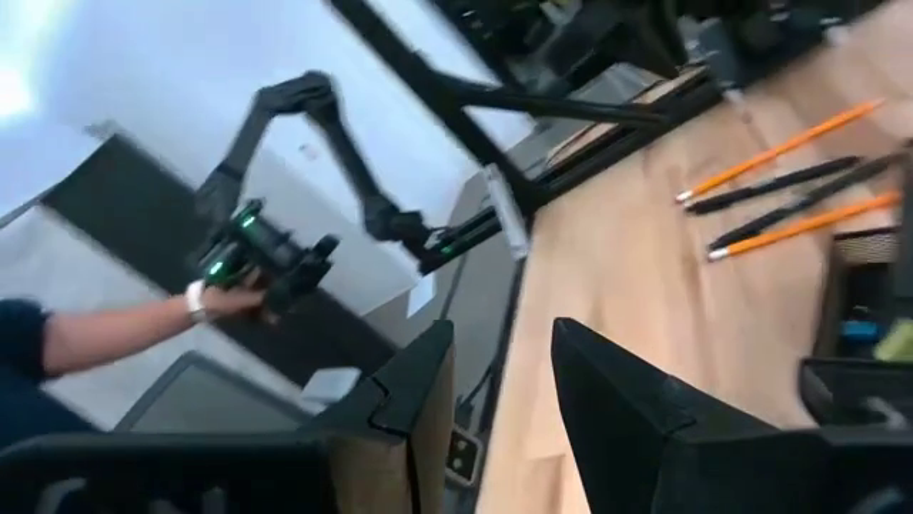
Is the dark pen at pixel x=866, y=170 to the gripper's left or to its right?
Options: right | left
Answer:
right
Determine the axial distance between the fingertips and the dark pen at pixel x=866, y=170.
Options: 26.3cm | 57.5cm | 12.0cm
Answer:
26.3cm
